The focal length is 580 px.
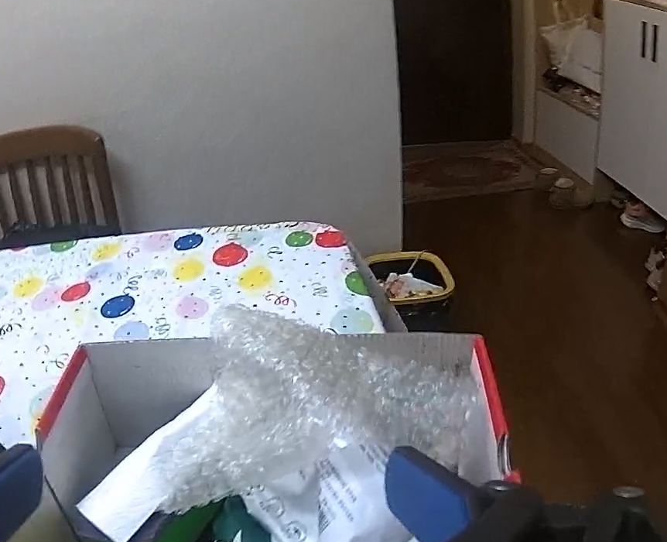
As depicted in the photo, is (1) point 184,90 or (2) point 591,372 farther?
(2) point 591,372

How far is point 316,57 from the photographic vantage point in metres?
1.315

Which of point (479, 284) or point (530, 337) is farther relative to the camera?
point (479, 284)

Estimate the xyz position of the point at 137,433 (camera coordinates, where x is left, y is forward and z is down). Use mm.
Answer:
(148, 411, 125)

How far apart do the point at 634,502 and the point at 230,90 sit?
135.1 centimetres

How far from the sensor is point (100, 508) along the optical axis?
28.2 cm

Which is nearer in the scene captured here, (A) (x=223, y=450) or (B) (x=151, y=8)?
(A) (x=223, y=450)

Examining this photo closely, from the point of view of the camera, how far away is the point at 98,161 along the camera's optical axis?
4.017 feet

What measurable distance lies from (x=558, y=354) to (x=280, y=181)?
95.5cm

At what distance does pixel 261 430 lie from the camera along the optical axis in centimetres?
28.4

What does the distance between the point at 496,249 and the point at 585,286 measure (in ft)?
1.265

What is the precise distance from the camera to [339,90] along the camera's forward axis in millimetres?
1365

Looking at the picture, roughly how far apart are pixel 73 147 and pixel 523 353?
134.7 centimetres

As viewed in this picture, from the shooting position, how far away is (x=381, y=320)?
58.4cm

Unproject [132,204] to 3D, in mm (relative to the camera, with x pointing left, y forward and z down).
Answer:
(507, 1407, -175)

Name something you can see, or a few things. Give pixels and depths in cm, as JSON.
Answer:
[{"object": "bubble wrap", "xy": [307, 403], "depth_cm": 27.0}, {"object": "grey mail bag", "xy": [346, 519], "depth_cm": 23.2}, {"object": "table", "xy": [152, 286], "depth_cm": 63.5}, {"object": "red box", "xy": [489, 387], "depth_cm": 32.5}]

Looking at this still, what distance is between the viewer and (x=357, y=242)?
157.7cm

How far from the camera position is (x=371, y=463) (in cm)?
24.8
